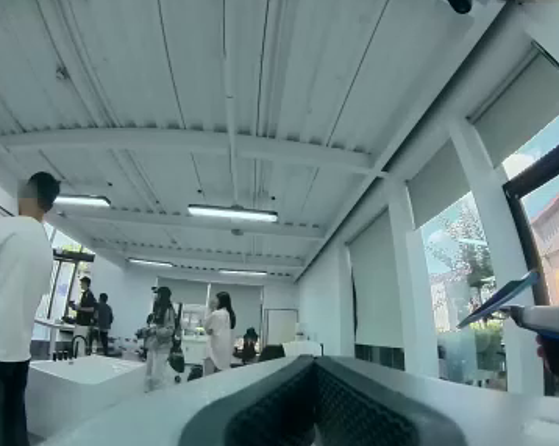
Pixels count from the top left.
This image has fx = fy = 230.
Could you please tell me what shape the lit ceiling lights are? Long, thin rectangles
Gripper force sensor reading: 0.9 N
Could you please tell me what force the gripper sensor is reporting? 0.9 N
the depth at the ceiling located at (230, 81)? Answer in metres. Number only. 1.53
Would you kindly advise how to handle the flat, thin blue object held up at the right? Grip it gently by its edge
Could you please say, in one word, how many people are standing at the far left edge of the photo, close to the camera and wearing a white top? One
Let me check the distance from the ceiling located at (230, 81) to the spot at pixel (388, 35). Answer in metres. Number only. 1.13
